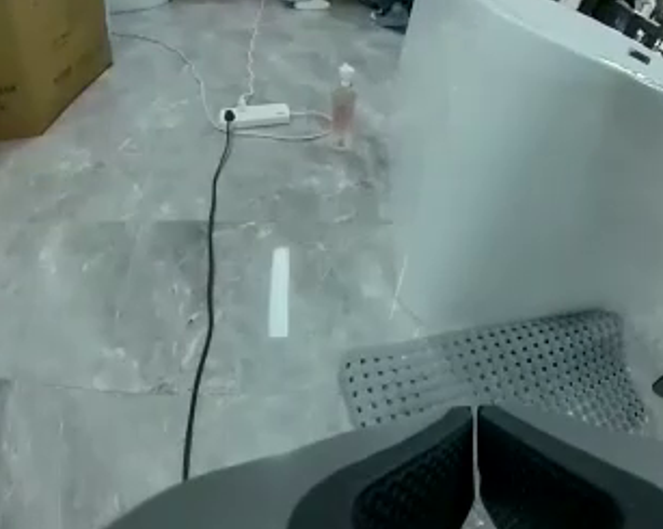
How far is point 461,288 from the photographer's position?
1.843 ft

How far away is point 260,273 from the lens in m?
0.760

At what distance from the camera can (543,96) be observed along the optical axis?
25.9 cm

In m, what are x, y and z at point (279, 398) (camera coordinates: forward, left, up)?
(0.603, 0.102, -0.238)

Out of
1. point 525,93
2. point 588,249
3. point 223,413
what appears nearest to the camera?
point 525,93

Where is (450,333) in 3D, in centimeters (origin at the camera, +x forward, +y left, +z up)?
(66.0, -24.5, -15.2)

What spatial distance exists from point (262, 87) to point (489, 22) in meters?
1.168

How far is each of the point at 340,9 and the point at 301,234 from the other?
84.09 inches

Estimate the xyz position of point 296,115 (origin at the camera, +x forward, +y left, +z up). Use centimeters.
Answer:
(114.4, 14.3, 51.5)

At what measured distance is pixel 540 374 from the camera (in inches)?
23.14

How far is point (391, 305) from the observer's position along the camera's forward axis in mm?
711

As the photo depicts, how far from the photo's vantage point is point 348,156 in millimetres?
1014

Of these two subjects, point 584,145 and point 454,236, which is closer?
point 584,145

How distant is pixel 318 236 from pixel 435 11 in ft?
1.811

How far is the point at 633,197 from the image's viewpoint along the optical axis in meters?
0.325

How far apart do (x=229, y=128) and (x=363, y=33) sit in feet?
4.183

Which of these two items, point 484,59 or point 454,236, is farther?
point 454,236

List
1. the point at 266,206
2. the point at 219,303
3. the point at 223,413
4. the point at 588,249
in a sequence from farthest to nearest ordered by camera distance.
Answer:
the point at 266,206 → the point at 219,303 → the point at 223,413 → the point at 588,249

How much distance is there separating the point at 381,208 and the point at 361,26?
1667 mm

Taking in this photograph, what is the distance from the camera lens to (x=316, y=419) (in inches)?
22.75

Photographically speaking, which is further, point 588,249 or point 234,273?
point 234,273

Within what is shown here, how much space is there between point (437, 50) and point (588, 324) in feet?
2.421

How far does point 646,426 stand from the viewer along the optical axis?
0.483m
